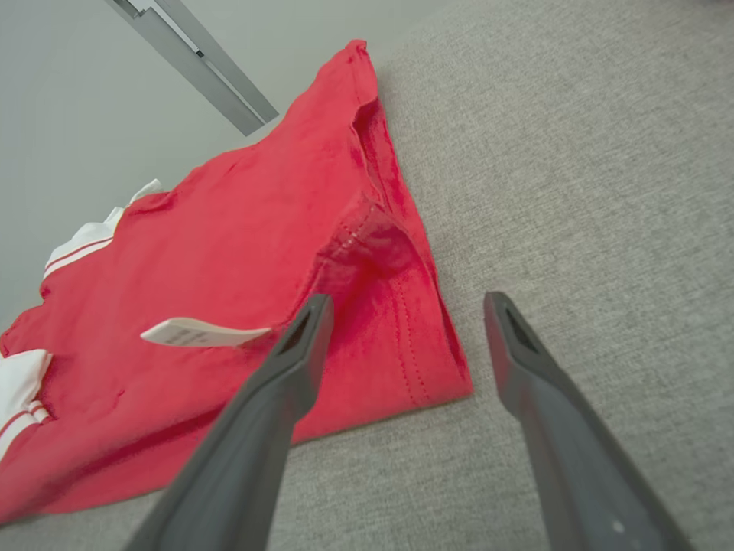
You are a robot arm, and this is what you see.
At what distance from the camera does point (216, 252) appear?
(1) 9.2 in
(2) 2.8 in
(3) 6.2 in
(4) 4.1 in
(1) 9.2 in
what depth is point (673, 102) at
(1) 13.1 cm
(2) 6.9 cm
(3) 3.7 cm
(1) 13.1 cm
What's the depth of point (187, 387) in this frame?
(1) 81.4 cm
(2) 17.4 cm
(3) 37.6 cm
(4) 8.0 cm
(2) 17.4 cm
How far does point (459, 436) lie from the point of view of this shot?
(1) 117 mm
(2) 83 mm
(1) 117 mm
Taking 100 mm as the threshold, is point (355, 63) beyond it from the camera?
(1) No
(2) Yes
(2) Yes
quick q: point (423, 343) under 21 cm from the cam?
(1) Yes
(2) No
(1) Yes
